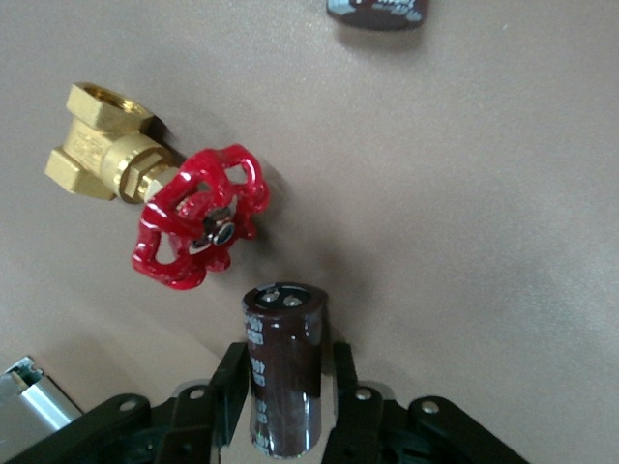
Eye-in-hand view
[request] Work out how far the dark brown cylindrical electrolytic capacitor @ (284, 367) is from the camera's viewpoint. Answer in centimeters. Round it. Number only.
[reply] 13
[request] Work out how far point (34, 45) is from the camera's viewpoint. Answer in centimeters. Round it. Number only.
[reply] 14
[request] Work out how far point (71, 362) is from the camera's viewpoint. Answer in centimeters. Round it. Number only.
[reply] 18
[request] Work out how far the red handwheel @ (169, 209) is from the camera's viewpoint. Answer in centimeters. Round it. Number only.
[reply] 10
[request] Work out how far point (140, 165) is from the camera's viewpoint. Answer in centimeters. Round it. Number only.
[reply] 12
